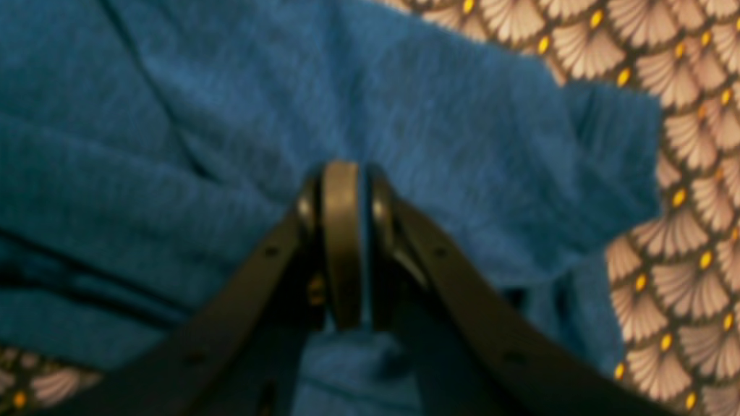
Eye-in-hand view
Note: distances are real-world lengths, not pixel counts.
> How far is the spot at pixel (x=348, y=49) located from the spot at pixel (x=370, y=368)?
119 mm
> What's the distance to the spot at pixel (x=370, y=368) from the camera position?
145 mm
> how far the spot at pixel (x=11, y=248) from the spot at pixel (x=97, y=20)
77 mm
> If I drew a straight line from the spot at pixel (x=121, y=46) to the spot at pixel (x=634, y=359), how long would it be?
234 mm
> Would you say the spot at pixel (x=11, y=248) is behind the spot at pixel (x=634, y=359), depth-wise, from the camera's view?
no
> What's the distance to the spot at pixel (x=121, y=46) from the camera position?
126 mm
